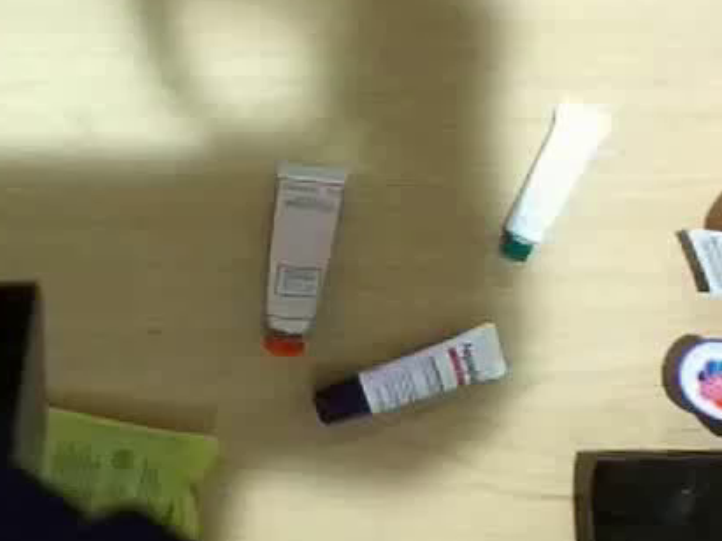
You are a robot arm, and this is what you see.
Tell me how far it is between the green cap near x=517, y=248 and the green packet near x=120, y=466. No need to be exact.
0.19m

what's the real distance the surface at x=705, y=313 to the dark cap near x=343, y=399
No need to be exact.
0.16m

Between the red cap near x=287, y=343 and the surface at x=357, y=50, what's the distance? No need to be exact.
0.13m

So how far is the surface at x=283, y=352 from the surface at x=143, y=223? No need to be exact.
0.08m

From the camera, how far is the green cap near x=517, y=248? No need to be exact.
0.56m

From the viewpoint of this shot, is the dark cap near x=343, y=399 under 1m away? Write 1 for yes and 0 for no.
1

the depth at the surface at x=95, y=359? No need to be exact.
0.55m

